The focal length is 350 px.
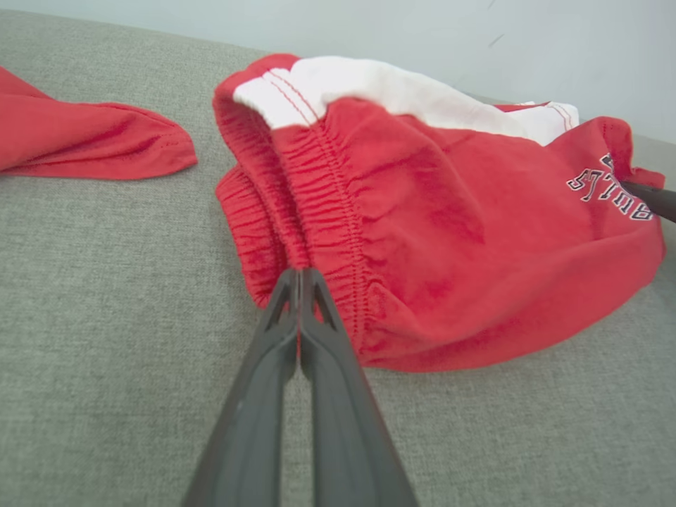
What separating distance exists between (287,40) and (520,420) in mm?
417

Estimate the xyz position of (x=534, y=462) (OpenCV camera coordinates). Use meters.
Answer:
(0.070, 0.075, 0.130)

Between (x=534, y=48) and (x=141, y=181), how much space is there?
50.1cm

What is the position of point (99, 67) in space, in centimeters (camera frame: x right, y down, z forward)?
(-14.1, -11.2, 18.3)

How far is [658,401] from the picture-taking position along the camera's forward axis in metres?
0.163

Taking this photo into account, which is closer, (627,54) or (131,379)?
(131,379)

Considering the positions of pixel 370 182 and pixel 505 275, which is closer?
pixel 370 182

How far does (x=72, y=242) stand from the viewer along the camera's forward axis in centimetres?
11.6

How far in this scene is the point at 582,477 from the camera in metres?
0.133

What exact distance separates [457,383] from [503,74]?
0.471 m

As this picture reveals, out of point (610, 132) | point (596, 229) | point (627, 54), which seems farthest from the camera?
point (627, 54)

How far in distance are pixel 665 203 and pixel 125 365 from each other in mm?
284

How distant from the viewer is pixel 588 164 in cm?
22.4

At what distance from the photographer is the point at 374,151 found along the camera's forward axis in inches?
4.33

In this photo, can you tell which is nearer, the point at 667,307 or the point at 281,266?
the point at 281,266

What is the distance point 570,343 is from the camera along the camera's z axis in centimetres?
16.3

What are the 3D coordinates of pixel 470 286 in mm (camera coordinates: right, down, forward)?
(51, 13, 141)

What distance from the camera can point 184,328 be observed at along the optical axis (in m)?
0.114

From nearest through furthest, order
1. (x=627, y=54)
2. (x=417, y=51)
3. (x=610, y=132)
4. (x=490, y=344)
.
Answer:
(x=490, y=344) → (x=610, y=132) → (x=417, y=51) → (x=627, y=54)

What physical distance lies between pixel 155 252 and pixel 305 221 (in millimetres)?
64

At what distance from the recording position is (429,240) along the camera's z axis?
5.27 inches

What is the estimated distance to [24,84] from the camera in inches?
5.25

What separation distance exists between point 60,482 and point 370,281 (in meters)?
0.104
